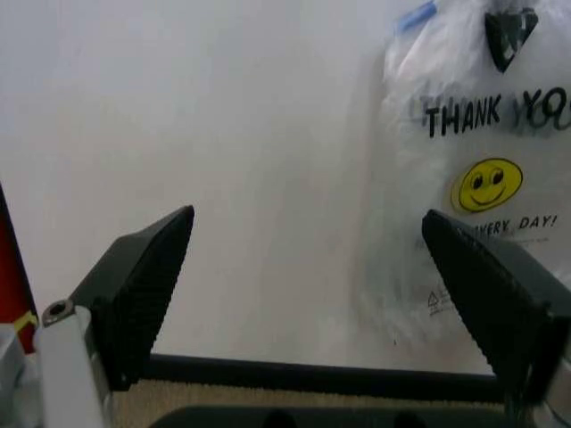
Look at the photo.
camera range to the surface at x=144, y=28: 17.2 in
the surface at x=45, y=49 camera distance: 17.9 in
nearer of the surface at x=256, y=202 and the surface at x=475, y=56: The surface at x=475, y=56
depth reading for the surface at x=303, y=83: 17.6 in
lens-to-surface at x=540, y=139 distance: 16.5 in
